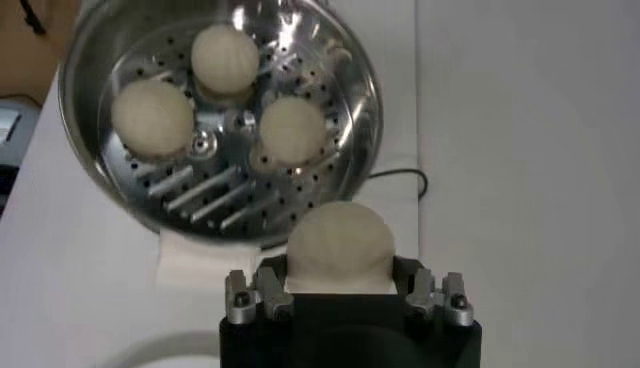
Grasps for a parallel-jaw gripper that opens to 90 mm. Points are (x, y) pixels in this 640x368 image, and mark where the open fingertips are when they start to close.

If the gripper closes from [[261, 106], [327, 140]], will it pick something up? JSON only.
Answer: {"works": true}

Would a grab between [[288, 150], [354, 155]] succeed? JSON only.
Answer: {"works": false, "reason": "finger_hits_object"}

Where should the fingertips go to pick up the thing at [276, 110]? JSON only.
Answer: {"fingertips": [[256, 114], [325, 151]]}

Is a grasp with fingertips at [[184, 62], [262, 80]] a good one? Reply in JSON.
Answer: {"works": true}

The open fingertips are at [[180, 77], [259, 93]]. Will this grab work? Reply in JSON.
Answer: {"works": false, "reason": "slips"}

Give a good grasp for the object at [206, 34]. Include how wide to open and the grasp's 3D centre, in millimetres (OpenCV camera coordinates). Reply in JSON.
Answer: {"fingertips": [[184, 59], [264, 70]], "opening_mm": 90, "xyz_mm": [-115, -142, 385]}

